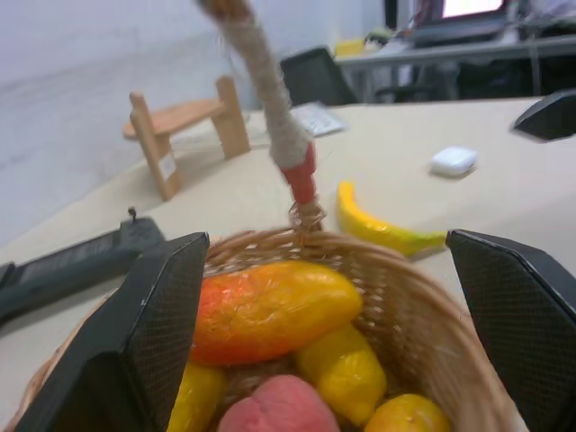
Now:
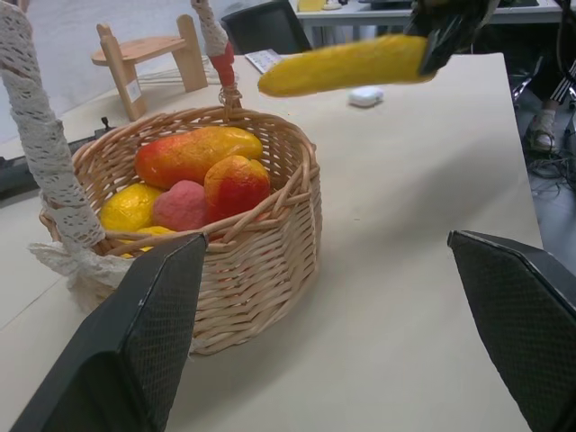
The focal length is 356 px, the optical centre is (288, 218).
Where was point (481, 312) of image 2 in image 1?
on the gripper
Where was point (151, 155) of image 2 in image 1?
hidden
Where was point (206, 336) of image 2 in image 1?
out of view
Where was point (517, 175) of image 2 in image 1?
out of view
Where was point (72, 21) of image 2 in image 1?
[105, 91]
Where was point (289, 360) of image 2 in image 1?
out of view
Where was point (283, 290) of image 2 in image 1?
out of view
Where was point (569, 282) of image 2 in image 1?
on the gripper
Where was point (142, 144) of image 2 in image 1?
hidden
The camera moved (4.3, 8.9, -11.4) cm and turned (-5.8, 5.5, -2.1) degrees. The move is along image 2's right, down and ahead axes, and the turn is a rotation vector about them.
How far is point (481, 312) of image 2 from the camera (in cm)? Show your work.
Same point in image 1: it moves with the camera, so can't triangulate
Depth by eye: about 8.9 cm
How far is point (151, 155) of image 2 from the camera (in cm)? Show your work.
Same point in image 1: hidden, so can't triangulate
Depth by eye: about 30.8 cm
